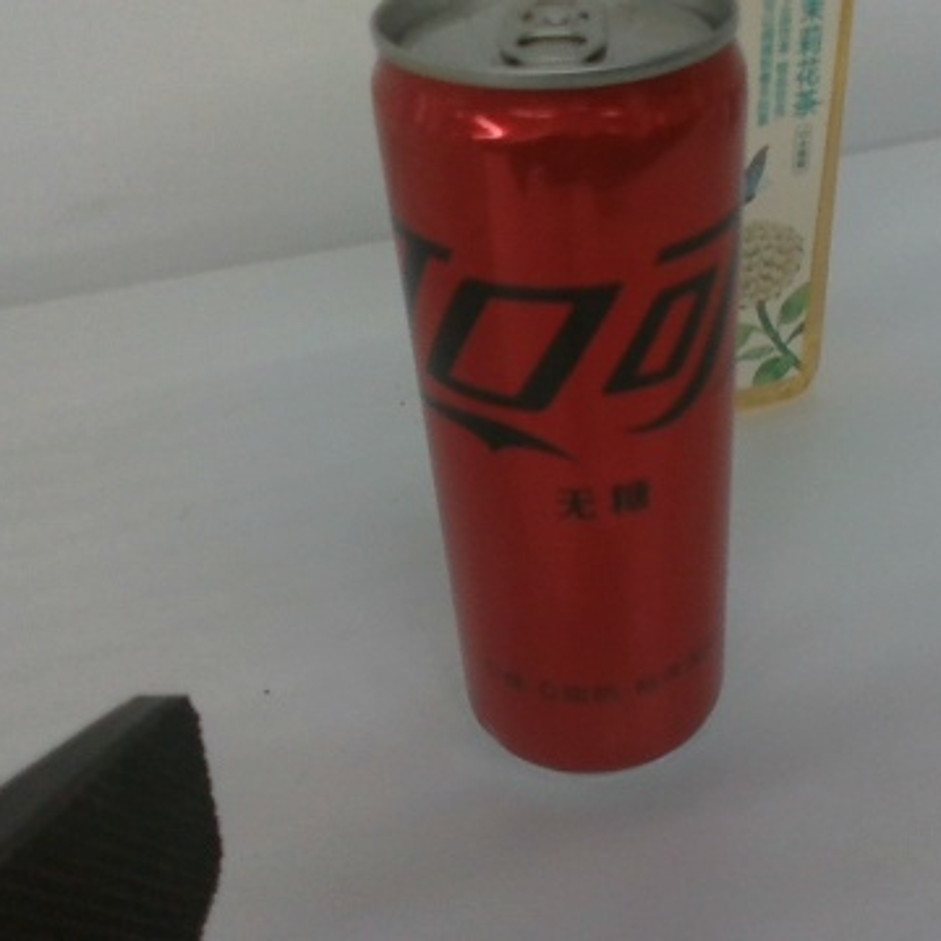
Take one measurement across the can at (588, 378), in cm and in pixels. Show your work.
Real size ≈ 5.4 cm
Edges: (422, 392), (732, 367)
Apparent size = √((732 - 422)² + (392 - 367)²) = 311 px
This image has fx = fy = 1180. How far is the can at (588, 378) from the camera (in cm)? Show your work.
Distance = focal length · real size / apparent size = 1180 · 5.4 / 311 = 20.5 cm
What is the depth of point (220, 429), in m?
0.366
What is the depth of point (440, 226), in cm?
17.9
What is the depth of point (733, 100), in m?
0.185
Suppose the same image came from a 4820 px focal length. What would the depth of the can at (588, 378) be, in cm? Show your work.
Distance = focal length · real size / apparent size = 4820 · 5.4 / 311 = 83.7 cm
